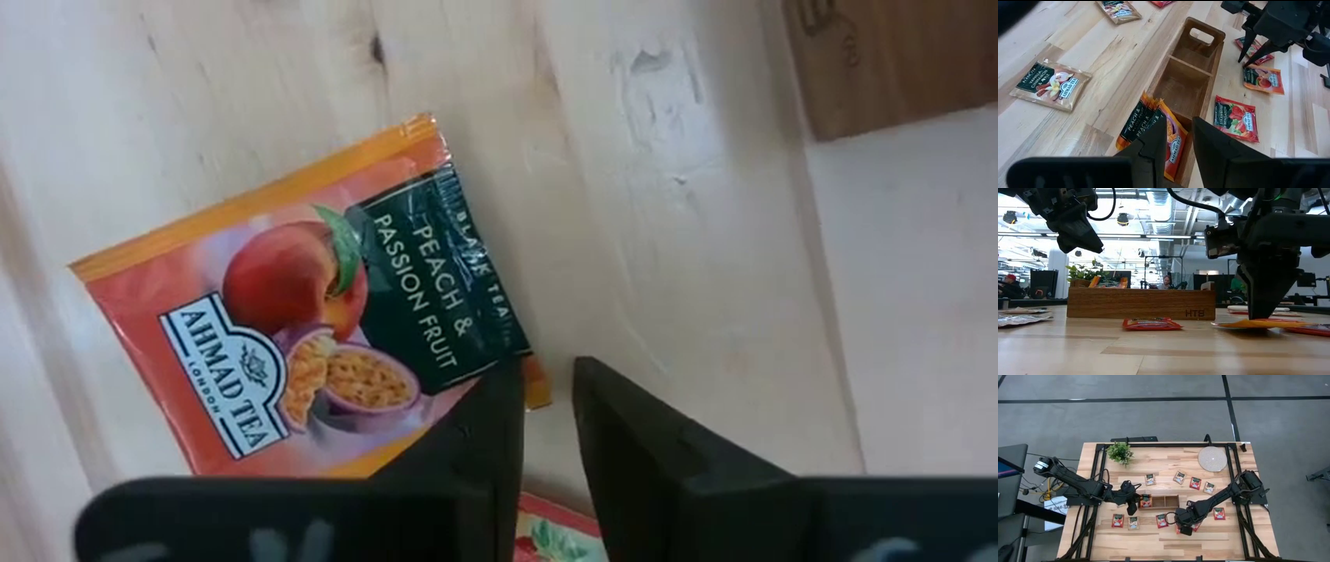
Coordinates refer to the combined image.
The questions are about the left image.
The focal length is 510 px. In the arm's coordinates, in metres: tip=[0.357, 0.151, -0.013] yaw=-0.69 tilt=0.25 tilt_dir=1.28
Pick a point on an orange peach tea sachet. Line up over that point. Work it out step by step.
Orange peach tea sachet: pixel (312, 338)
Spot straight below the gripper: (550, 370)
Offset right in the picture ~ -0.046 m
Offset up in the picture ~ 0.010 m
Picture right, in the arm's axes = (cos(yaw), sin(yaw)) = (cos(-0.69), sin(-0.69)) = (0.771, -0.637)
Picture up, in the arm's axes = (-sin(yaw), cos(yaw)) = (0.637, 0.771)
Move = offset right * picture right + offset up * picture up = -0.046 * (0.771, -0.637) + 0.010 * (0.637, 0.771) = (-0.029, 0.037) m
New position = tip + move = (0.357, 0.151) + (-0.029, 0.037) = (0.328, 0.188) m
Distance to move = sqrt((-0.029)**2 + 0.037**2) = 0.047 m
Already lined up (within 0.02 m)? 0.047 >= 0.02, so no
